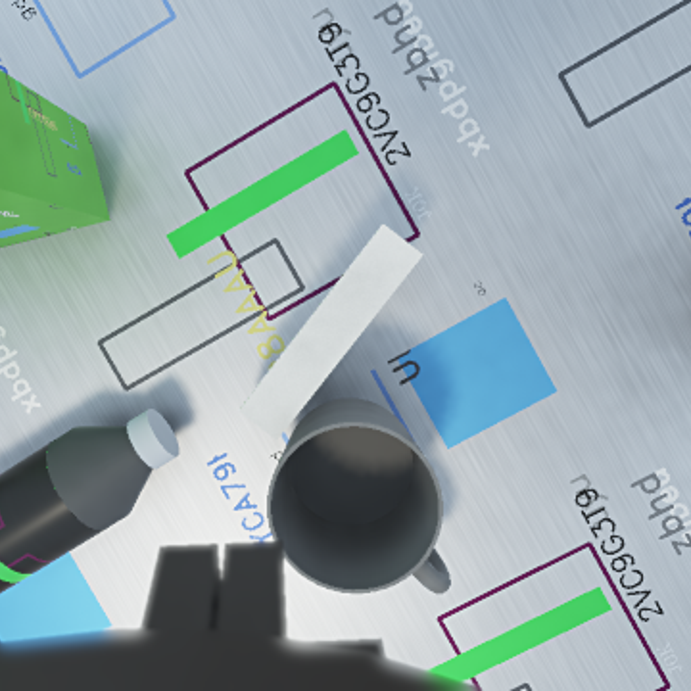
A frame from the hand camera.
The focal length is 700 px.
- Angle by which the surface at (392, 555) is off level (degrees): 88
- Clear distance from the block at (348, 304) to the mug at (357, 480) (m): 0.006
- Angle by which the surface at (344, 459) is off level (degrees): 0
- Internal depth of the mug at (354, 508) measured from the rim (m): 0.079
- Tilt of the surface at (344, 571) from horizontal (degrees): 88
